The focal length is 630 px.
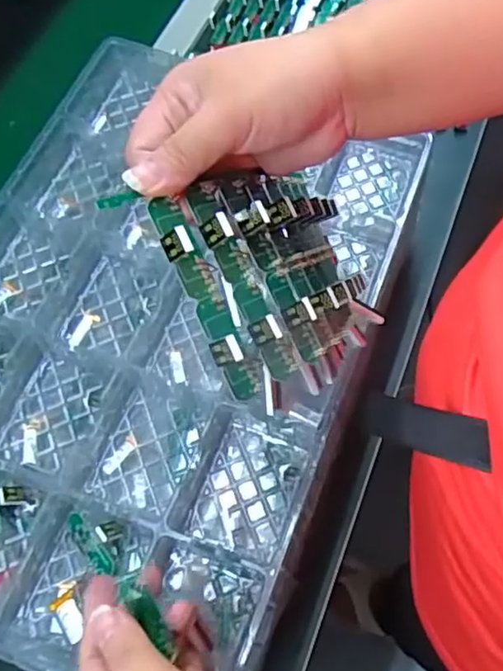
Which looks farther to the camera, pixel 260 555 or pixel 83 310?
pixel 83 310

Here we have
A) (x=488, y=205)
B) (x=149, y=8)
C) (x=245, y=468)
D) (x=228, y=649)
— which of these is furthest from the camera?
(x=488, y=205)

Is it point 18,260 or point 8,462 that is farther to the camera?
point 18,260

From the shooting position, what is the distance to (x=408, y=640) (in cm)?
107.9

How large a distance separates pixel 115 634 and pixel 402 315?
41.5 cm

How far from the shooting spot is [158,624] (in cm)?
34.6

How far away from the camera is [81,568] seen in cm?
44.1

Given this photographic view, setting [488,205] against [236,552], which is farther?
[488,205]

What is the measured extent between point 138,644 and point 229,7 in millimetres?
680

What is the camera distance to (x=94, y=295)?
0.511 meters

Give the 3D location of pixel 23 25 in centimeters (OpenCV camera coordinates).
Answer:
(-30.3, -41.6, 85.8)

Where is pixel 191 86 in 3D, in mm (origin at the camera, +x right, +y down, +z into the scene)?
(-26, -112, 282)

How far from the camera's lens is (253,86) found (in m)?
0.270

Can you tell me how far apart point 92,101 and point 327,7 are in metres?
0.292

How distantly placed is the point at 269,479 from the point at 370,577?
0.754 meters

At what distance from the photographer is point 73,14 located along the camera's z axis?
871 millimetres

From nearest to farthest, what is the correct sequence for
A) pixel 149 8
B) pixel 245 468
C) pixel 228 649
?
1. pixel 228 649
2. pixel 245 468
3. pixel 149 8

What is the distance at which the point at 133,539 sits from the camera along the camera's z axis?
1.437 ft

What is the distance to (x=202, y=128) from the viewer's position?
269 millimetres

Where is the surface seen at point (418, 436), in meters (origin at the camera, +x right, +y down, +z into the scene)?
(0.090, 0.053, 0.333)

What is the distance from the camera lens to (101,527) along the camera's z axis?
1.430ft

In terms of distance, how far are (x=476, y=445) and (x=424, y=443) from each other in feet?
0.099

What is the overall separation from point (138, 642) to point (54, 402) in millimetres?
218
